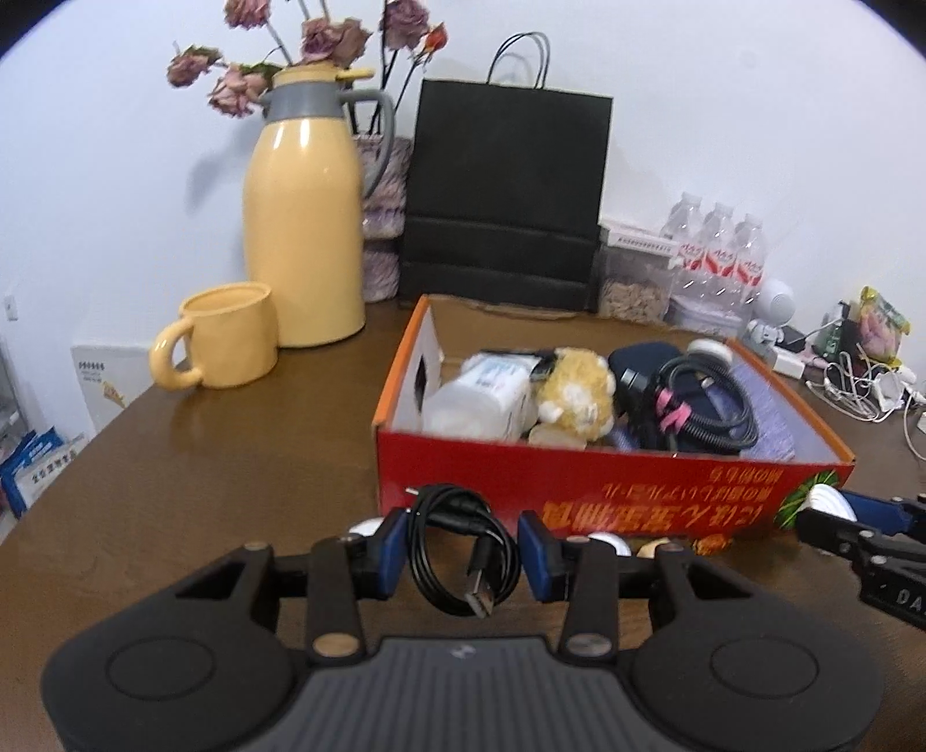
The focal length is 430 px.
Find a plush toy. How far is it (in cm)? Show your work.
Pixel: (576, 394)
Opposite edges: (536, 394), (613, 397)
Apparent span = sqrt((613 - 536)**2 + (397 - 394)**2) = 77 px
Actual span ~ 5.4 cm
Depth = focal length * actual span / apparent span = 430 * 5.4 / 77 = 30.2 cm
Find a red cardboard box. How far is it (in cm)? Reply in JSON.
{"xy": [608, 483], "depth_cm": 21.4}
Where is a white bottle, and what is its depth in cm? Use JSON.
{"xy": [487, 400], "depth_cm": 24.8}
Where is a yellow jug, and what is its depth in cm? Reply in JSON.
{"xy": [304, 232], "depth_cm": 38.3}
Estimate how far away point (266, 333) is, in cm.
37.6
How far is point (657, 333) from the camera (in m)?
0.400
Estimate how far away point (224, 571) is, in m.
0.082
